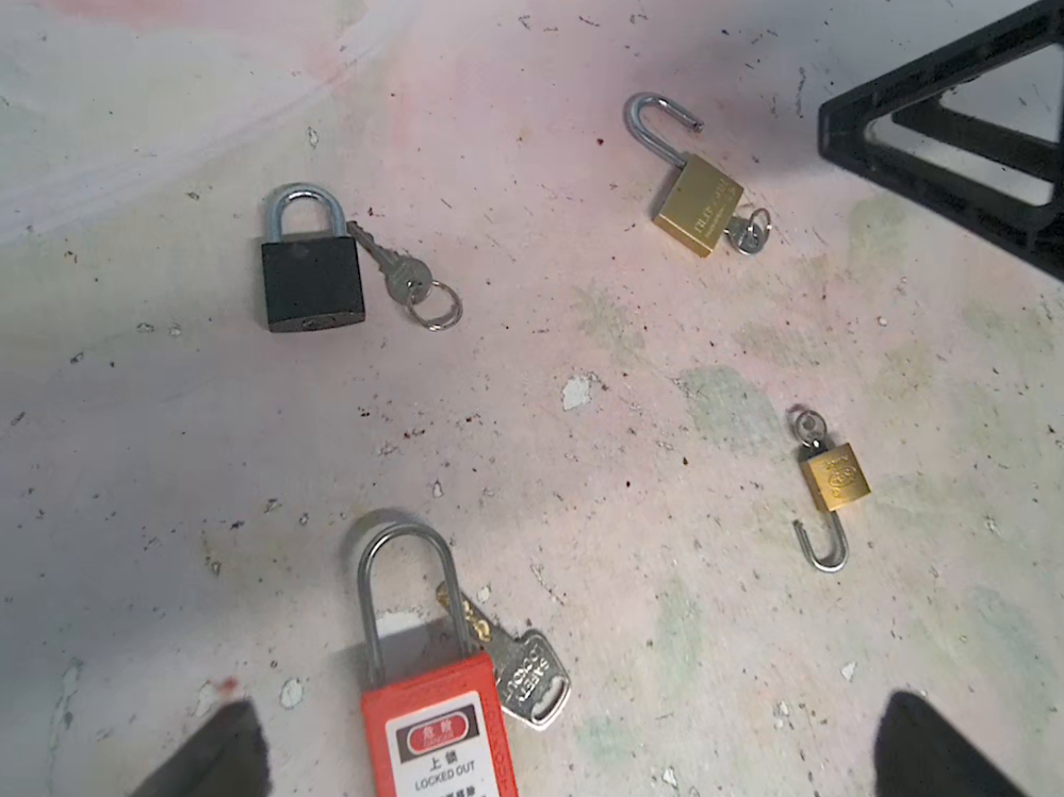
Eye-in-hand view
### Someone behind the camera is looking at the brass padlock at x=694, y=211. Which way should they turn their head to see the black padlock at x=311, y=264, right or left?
left

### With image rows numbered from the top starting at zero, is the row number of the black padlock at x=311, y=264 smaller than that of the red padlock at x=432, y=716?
yes

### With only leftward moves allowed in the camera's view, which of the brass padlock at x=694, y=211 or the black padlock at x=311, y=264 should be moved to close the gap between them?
the brass padlock

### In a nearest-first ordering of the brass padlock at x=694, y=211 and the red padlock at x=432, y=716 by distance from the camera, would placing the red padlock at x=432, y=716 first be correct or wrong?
correct

